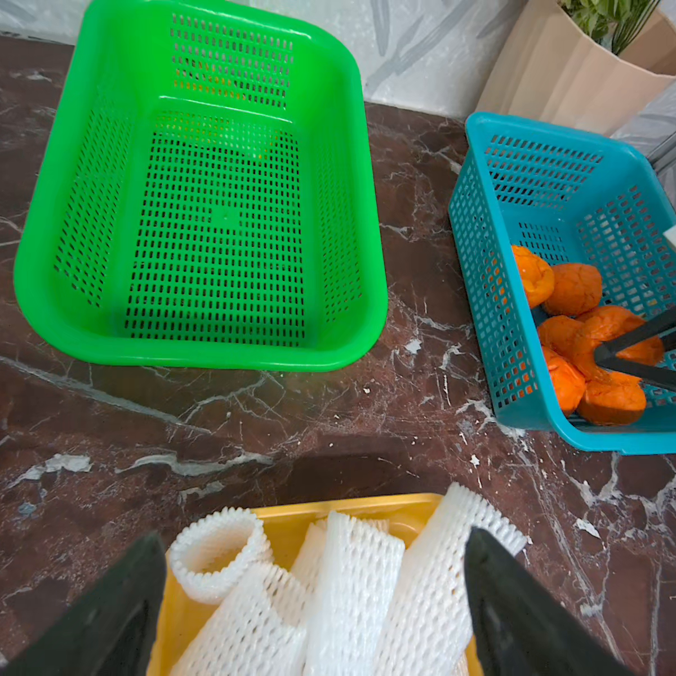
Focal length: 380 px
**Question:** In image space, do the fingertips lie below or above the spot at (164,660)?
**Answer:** Above.

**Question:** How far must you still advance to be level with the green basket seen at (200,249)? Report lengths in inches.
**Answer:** 12.8

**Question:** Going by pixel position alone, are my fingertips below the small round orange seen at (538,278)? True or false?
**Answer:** True.

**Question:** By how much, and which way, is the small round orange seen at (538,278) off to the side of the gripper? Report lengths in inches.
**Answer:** right: 10.0

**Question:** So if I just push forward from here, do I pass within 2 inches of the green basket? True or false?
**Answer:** False.

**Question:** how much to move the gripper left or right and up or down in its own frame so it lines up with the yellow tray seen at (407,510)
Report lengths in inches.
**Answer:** right: 3.0 and down: 6.5

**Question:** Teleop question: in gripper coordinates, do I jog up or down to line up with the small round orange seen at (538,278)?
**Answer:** down

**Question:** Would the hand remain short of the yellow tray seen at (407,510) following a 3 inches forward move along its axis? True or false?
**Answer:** True.

